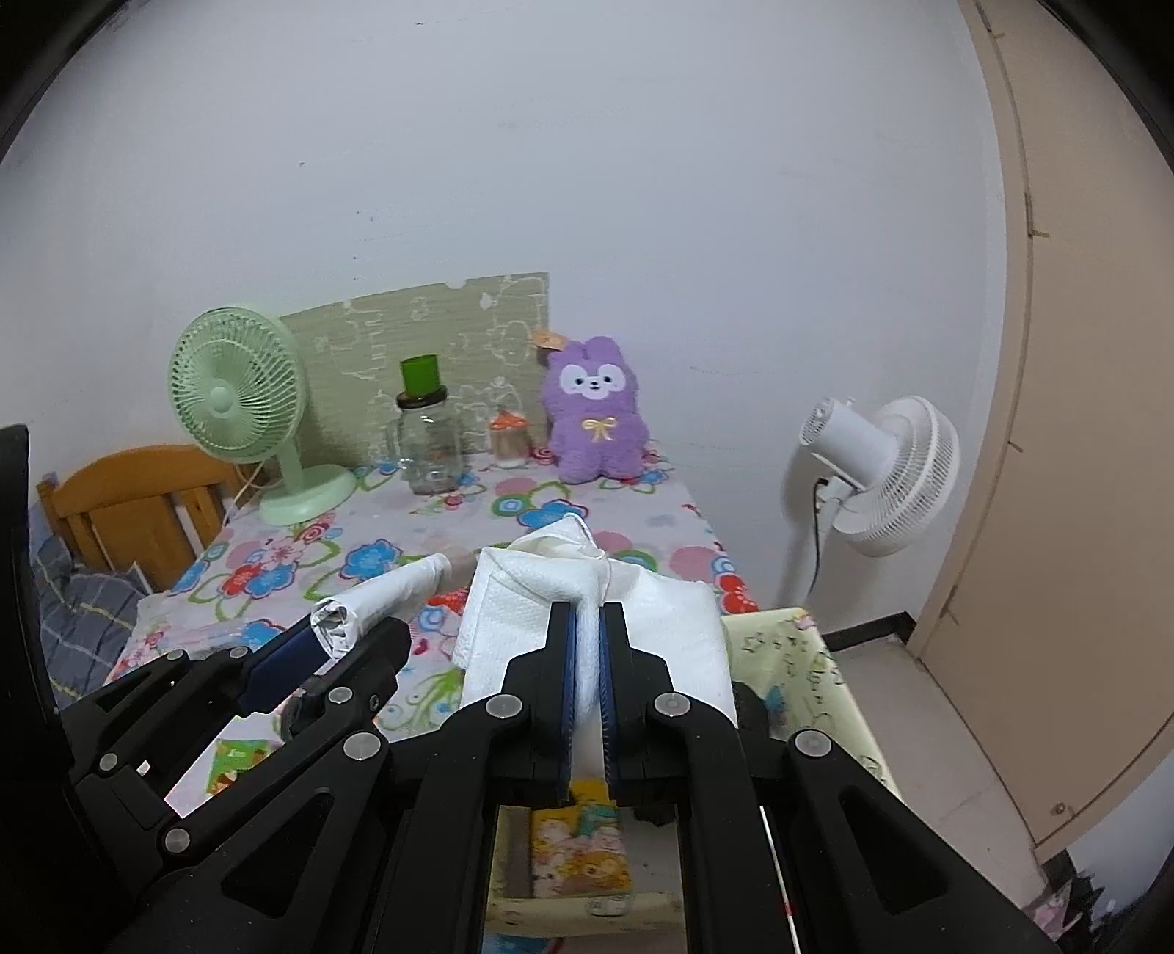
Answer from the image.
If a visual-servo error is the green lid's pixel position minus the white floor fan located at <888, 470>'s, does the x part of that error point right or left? left
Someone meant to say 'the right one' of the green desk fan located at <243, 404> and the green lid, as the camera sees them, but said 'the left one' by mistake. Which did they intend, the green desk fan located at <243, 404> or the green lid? the green lid
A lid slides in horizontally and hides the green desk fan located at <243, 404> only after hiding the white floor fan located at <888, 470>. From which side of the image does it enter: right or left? right
